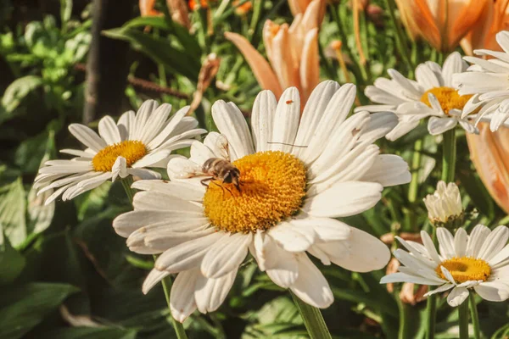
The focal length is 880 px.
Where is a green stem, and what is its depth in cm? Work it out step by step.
Pixel: (449, 156)
Opposite edges: (447, 181), (450, 130)
Size in the image = √((450 − 447)² + (181 − 130)²) = 51 px
Real size ≈ 2.1 cm
Depth = focal length × real size / size in the image = 880 × 2.1 / 51 = 36.2 cm
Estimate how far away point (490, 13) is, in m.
0.414
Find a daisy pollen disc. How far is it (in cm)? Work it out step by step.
Pixel: (258, 193)
Opposite edges: (209, 219), (304, 167)
Size in the image = √((304 − 209)² + (219 − 167)²) = 108 px
Real size ≈ 3.4 cm
Depth = focal length × real size / size in the image = 880 × 3.4 / 108 = 27.7 cm
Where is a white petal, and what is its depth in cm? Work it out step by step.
Pixel: (329, 121)
Opposite edges: (305, 162), (352, 85)
Size in the image = √((352 − 305)² + (162 − 85)²) = 90 px
Real size ≈ 2.9 cm
Depth = focal length × real size / size in the image = 880 × 2.9 / 90 = 28.4 cm
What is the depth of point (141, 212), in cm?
26.4
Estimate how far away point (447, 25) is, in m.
0.418
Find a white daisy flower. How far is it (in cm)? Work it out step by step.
Pixel: (268, 198)
Opposite edges: (131, 249), (395, 125)
Size in the image = √((395 − 131)² + (249 − 125)²) = 292 px
Real size ≈ 8.8 cm
Depth = focal length × real size / size in the image = 880 × 8.8 / 292 = 26.5 cm
